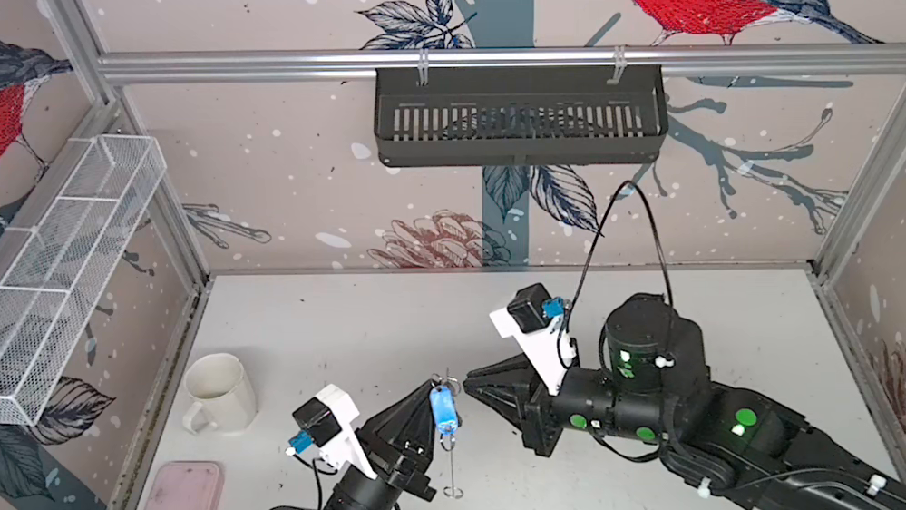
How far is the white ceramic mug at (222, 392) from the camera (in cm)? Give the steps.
Real span ≈ 12.2 cm
Edge pixels: (222, 351), (222, 432)
Span in the image = 432 − 351 = 81 px
Focal length ≈ 660 px
Distance = focal length × real span / span in the image = 660 × 12.2 / 81 = 99.4 cm
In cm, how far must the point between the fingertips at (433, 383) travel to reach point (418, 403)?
2.7
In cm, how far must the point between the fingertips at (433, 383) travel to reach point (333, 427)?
12.1
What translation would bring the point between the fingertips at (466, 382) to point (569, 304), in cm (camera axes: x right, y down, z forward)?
8.8, -7.4, -10.0
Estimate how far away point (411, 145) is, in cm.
96.0
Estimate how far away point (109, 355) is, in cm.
103.2
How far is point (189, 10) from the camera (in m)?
0.932
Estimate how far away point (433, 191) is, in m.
1.169
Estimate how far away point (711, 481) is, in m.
0.499
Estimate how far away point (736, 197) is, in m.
1.180
